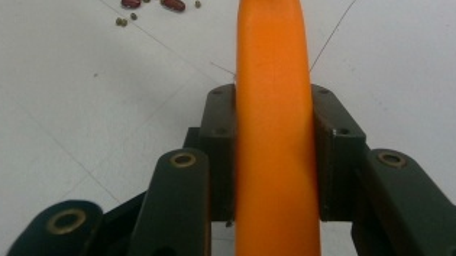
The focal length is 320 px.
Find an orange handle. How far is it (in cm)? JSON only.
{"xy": [277, 211], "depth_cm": 7.8}
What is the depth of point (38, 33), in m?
0.224
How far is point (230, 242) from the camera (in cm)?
16.5
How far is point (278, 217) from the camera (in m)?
0.078
